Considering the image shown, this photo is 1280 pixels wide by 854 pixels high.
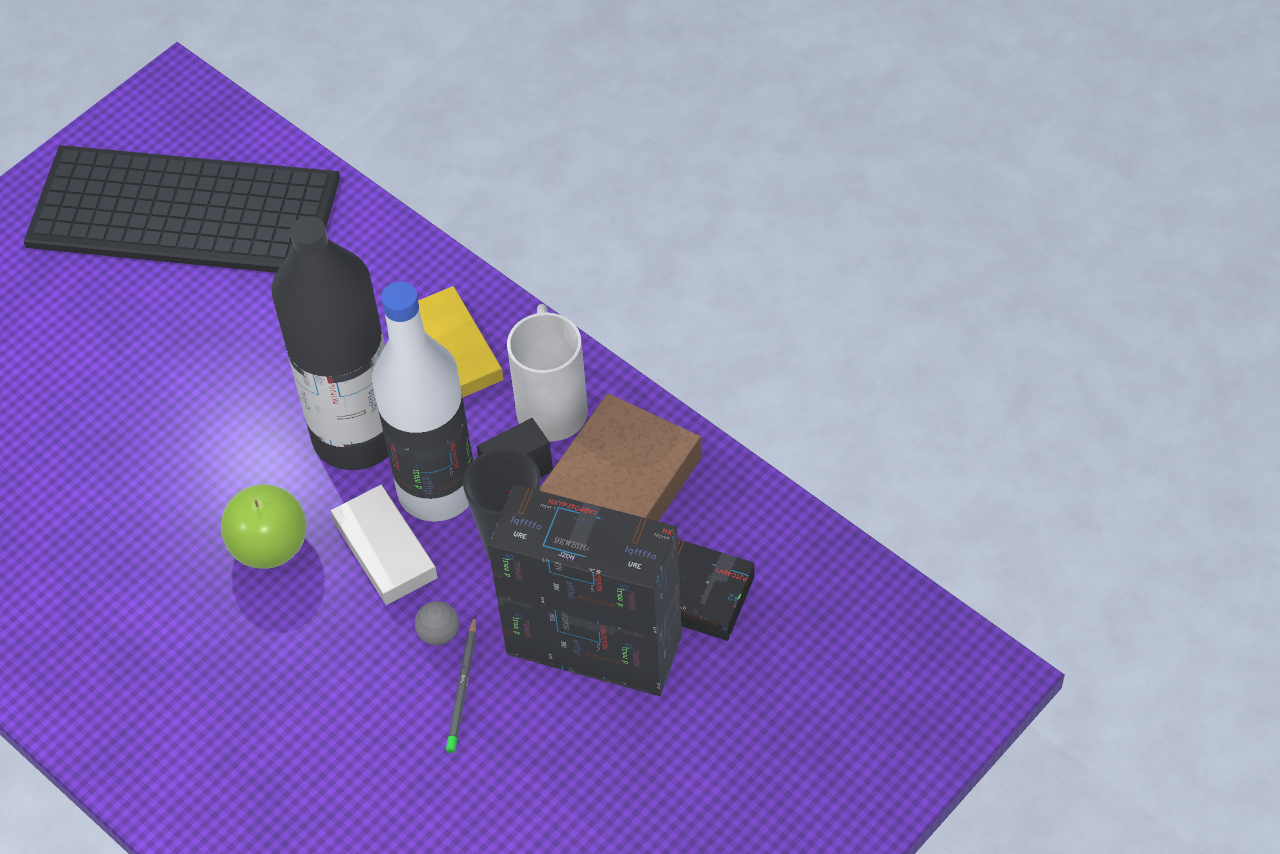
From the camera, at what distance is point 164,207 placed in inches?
96.21

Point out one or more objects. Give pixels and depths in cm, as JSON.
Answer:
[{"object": "box", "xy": [626, 461], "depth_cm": 222.4}, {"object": "mug", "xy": [548, 373], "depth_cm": 219.4}]

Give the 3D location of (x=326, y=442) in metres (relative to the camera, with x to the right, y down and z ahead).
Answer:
(-0.295, 0.015, 2.245)

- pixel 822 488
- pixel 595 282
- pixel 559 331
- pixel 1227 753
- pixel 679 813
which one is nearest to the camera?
pixel 679 813

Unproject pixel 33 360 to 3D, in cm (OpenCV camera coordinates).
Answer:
(-60.0, -6.6, 236.2)

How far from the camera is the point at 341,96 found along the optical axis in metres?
3.347

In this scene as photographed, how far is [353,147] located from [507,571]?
54.92 inches

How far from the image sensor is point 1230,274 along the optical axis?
10.233 ft

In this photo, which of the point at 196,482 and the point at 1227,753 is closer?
the point at 196,482

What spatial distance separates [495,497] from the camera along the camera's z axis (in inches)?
86.33

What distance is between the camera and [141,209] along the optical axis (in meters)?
2.443

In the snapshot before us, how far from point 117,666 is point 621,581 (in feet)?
1.655

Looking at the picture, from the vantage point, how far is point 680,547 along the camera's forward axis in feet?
7.162

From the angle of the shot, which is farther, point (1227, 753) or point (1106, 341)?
point (1106, 341)

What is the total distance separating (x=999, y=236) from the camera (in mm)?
3168

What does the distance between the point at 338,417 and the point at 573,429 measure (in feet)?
0.754

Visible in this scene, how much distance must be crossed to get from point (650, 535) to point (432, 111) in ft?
4.791

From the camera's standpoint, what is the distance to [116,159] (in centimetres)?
248.2
